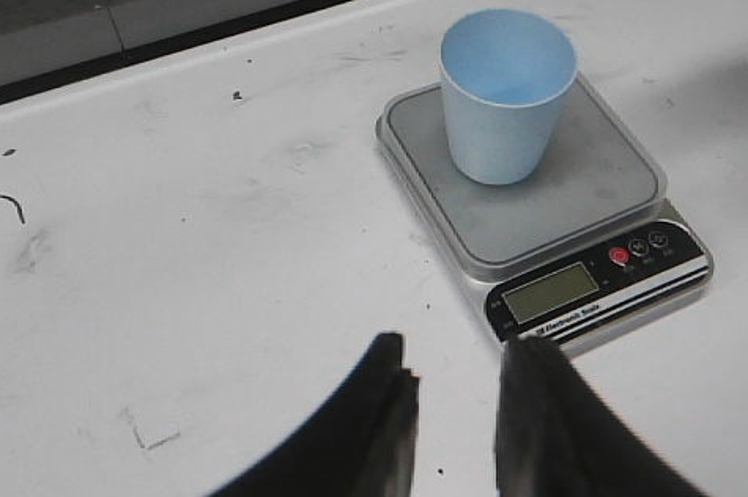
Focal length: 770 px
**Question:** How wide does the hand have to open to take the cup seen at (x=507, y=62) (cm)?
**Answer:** 6.5 cm or so.

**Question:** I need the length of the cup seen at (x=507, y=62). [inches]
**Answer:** Somewhere around 3.9 in.

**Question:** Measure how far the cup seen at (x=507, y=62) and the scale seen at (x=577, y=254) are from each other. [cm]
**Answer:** Roughly 12.0 cm in a straight line.

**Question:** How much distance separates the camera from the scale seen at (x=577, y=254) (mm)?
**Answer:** Around 453 mm.

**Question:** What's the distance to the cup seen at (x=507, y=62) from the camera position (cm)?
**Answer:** Depth: 45.4 cm.

